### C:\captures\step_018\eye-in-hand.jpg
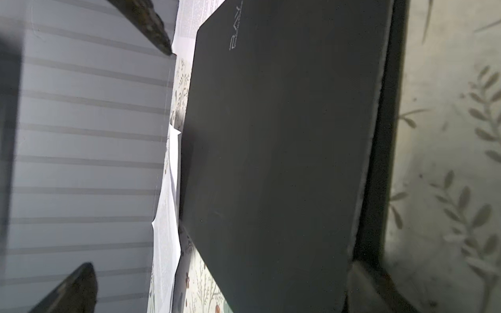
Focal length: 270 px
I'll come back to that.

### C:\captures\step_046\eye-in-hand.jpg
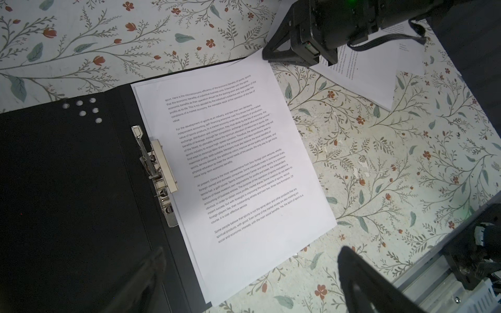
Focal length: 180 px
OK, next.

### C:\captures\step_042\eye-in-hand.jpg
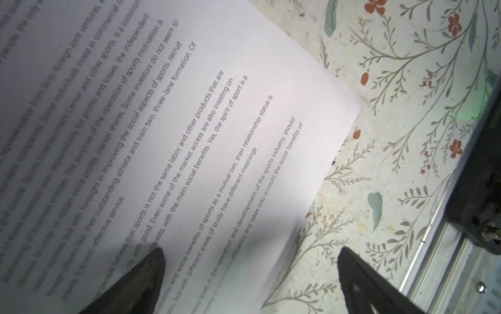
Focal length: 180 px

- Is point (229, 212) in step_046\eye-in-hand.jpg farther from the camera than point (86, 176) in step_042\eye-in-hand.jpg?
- yes
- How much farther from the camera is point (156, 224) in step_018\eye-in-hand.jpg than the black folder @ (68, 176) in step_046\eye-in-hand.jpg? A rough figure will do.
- 34 cm
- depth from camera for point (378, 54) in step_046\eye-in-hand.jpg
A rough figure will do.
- ~40 cm
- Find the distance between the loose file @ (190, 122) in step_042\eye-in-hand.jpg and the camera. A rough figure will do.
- ~10 cm
